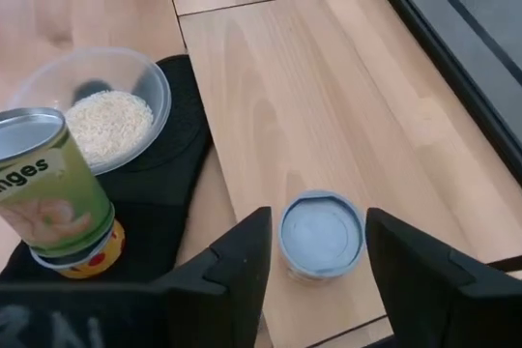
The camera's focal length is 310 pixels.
Relative to the photo, should the green can @ (43, 191) be pushed down or up so it arrives at the silver lid @ (19, 130)?
=> Up.
moving the gripper 79 millimeters forward: do the fingertips end up past the green can @ (43, 191)?
=> No.
If the goal is to move the gripper away from the green can @ (43, 191), is the correct sideways direction left or right?
=> Right.
Name the horizontal side of the silver lid @ (19, 130), as seen in the picture, where the gripper is.
=> Right.
